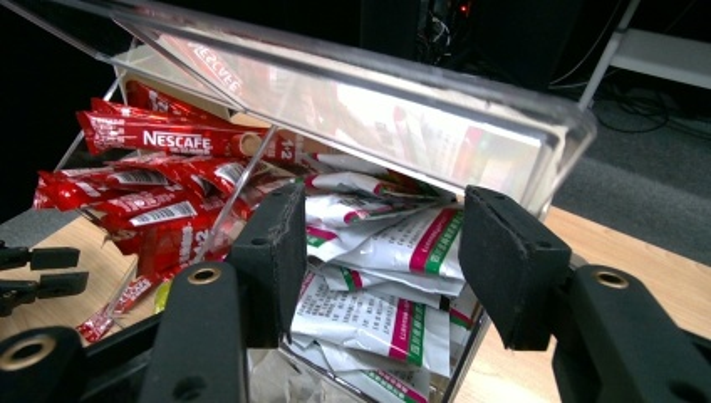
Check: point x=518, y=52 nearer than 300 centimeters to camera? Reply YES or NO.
YES
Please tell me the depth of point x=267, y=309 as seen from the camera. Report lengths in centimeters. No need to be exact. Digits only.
8
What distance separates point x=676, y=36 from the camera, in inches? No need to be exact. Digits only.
53
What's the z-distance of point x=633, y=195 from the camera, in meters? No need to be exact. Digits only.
1.34
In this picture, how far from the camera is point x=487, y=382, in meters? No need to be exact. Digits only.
0.32
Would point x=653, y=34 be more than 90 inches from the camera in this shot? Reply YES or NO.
NO
